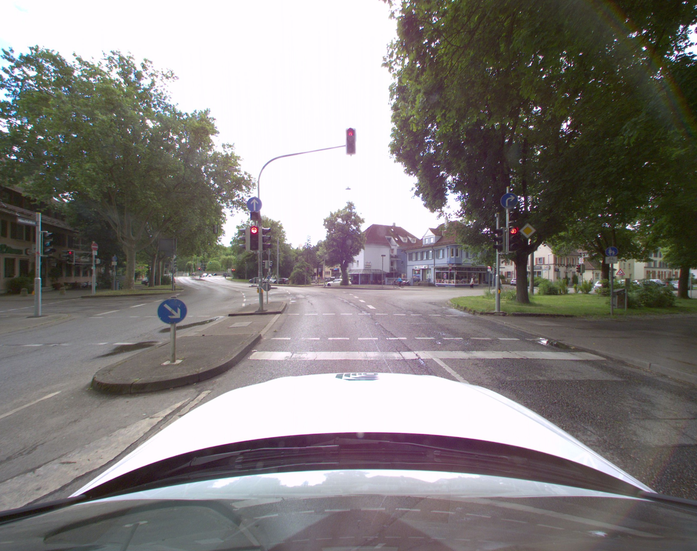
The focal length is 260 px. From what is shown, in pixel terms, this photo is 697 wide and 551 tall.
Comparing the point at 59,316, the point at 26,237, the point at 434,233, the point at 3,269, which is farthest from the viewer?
the point at 434,233

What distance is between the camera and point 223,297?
1940 centimetres

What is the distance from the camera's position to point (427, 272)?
161ft

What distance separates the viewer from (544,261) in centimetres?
5116

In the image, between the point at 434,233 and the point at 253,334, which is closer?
the point at 253,334

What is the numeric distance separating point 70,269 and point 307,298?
102 feet

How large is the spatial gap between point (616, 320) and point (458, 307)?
5.72 meters

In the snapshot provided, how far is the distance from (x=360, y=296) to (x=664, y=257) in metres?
25.8

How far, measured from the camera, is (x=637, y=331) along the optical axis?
7.49 metres

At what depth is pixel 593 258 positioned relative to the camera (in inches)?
932

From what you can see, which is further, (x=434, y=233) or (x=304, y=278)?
(x=434, y=233)

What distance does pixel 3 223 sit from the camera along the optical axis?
67.8 ft

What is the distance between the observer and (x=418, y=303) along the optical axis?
1513cm

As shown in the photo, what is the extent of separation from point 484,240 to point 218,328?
13.5m

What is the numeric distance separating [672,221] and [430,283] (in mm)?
33322

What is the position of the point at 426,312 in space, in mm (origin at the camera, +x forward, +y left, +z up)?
(11170, -3141, -1616)

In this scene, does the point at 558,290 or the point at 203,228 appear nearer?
the point at 558,290

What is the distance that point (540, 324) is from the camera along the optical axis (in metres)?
8.33

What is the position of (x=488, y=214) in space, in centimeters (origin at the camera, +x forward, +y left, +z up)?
(1413, -732, 315)

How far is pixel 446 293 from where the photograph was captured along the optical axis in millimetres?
27198

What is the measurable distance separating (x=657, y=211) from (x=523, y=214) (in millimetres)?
6744

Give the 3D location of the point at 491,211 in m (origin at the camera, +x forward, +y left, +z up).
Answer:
(12.80, -6.80, 3.00)

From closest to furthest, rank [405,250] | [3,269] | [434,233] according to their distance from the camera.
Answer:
[3,269] < [434,233] < [405,250]
